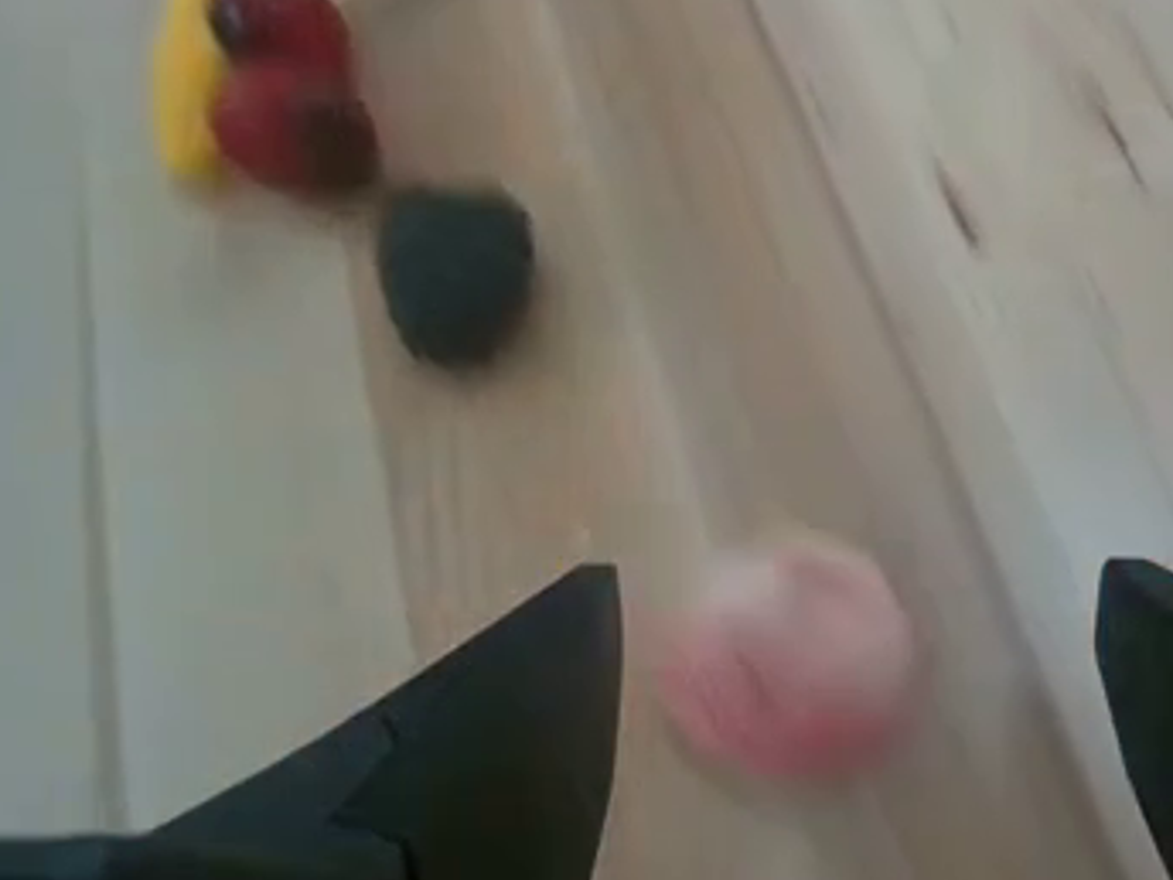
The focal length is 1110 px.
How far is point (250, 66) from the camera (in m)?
0.176
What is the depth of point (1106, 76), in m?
0.175
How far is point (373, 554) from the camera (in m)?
0.160
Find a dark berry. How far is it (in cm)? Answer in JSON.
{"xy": [455, 267], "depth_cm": 15.6}
